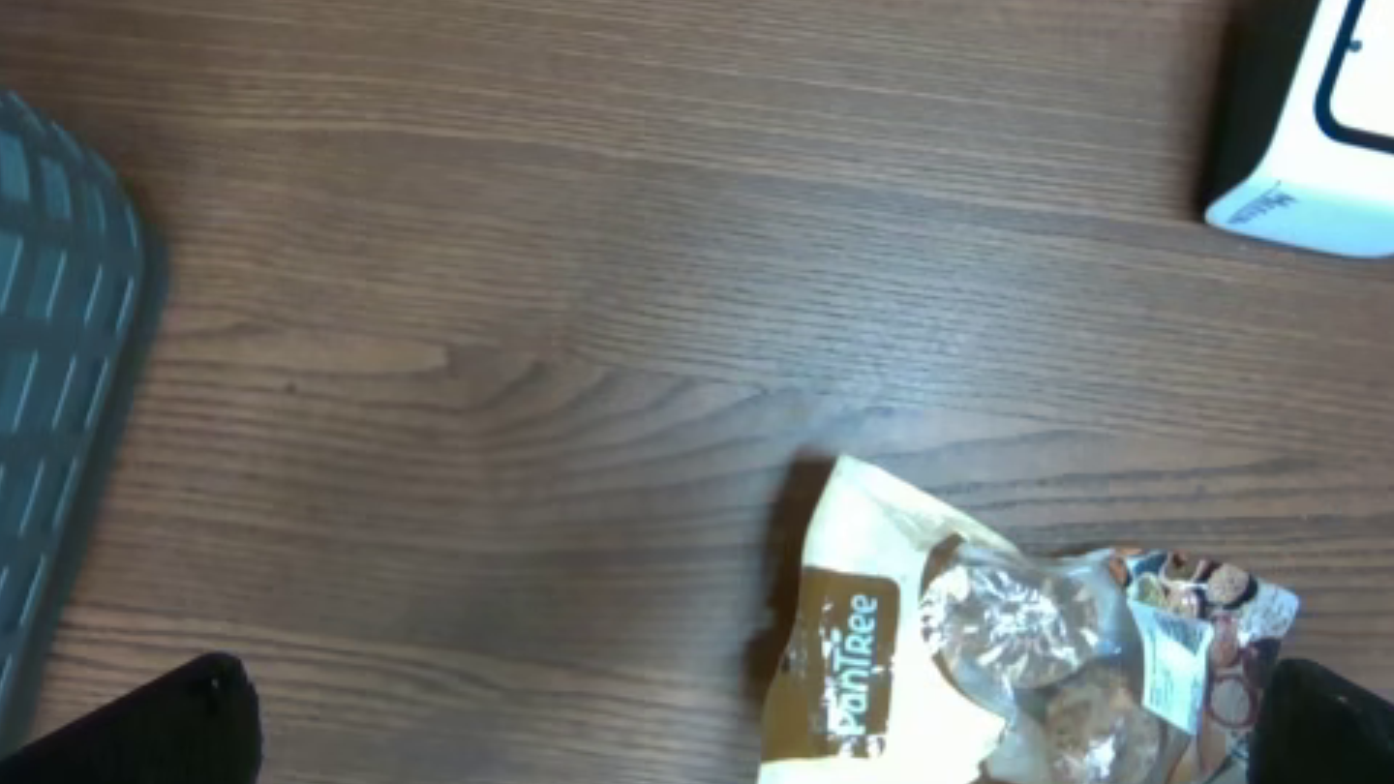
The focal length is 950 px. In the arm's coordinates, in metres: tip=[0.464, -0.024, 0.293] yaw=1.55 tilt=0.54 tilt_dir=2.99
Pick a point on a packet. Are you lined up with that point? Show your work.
Packet: at (1102, 678)
Going straight down, the gripper lands at: (681, 516)
Error right in the image ~ 0.166 m
Error up in the image ~ -0.062 m
Image right, in the arm's axes = (cos(yaw), sin(yaw)) = (cos(1.55), sin(1.55)) = (0.021, 1.000)
Image up, in the arm's axes = (-sin(yaw), cos(yaw)) = (-1.000, 0.021)
Move = error right * image right + error up * image up = 0.166 * (0.021, 1.000) + (-0.062) * (-1.000, 0.021) = (0.065, 0.165) m
Target = tip + move = (0.464, -0.024) + (0.065, 0.165) = (0.529, 0.141) m
Distance to move = sqrt(0.065**2 + 0.165**2) = 0.177 m
Lined up (within 0.02 m)? 0.177 >= 0.02, so no
